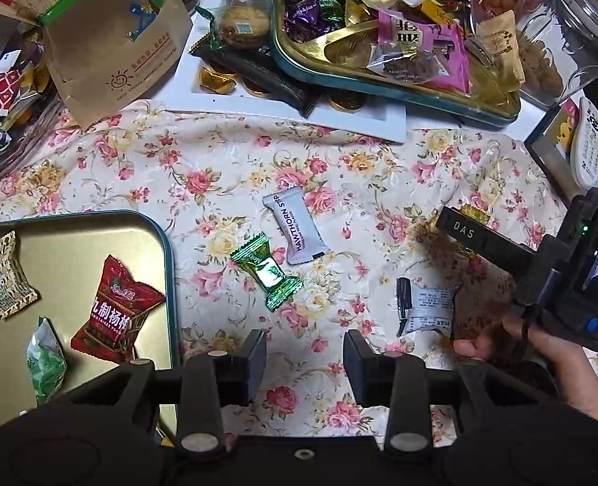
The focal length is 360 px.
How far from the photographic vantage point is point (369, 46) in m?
0.293

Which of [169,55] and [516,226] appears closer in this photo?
[169,55]

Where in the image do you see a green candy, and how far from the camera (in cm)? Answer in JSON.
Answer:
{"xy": [267, 273], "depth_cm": 27.4}

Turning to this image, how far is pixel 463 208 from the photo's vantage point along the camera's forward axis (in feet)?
1.056

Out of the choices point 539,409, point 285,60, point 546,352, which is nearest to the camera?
point 539,409

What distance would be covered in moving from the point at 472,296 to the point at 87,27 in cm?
42.2

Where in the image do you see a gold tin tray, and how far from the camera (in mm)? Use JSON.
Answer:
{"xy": [64, 226], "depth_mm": 257}

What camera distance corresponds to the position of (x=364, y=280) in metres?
0.300

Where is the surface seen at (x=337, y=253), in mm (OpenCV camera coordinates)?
(33, 9, 301)

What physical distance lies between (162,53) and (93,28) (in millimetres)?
77

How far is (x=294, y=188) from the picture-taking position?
297mm

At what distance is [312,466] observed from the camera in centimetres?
5.5

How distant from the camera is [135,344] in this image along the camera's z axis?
0.257 metres

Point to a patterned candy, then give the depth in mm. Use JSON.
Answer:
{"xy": [5, 273], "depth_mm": 227}

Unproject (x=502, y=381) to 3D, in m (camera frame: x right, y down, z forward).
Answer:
(0.053, 0.036, 0.076)

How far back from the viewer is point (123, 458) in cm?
5.0

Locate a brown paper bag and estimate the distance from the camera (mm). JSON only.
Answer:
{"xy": [112, 26], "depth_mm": 227}

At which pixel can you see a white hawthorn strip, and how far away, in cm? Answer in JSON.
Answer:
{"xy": [300, 226], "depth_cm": 28.7}

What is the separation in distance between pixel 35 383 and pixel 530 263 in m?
0.366

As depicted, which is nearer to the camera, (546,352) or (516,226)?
(546,352)

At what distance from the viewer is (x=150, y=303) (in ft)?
0.809

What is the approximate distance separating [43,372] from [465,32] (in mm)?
516

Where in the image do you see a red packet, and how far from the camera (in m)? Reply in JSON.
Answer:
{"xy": [117, 312], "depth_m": 0.232}
